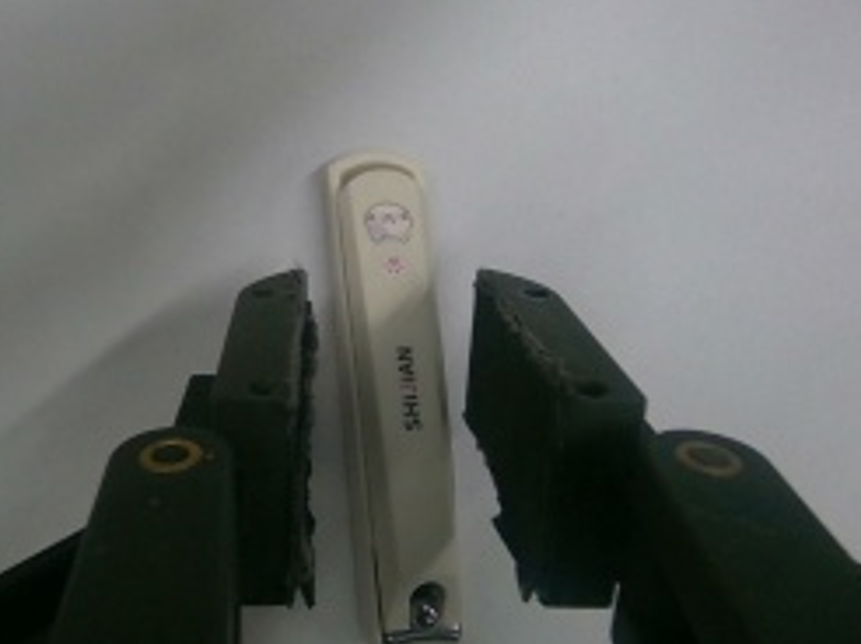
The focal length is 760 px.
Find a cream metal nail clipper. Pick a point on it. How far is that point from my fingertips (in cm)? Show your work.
Where the fingertips would meet: pixel (390, 337), depth ≈ 11.4 cm
Cream metal nail clipper: pixel (390, 407), depth ≈ 10.7 cm
Forward = object depth - fingertip depth = 10.7 - 11.4 = -0.7 cm
Right of the fingertips ≈ -0.1 cm
Down from the fingertips ≈ 0.9 cm
Distance = √(forward² + right² + down²) = √((-0.7)² + (-0.1)² + 0.9²) = 1.1 cm
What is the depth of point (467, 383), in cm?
12.0
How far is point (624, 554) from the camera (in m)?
0.073
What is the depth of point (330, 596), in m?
0.112
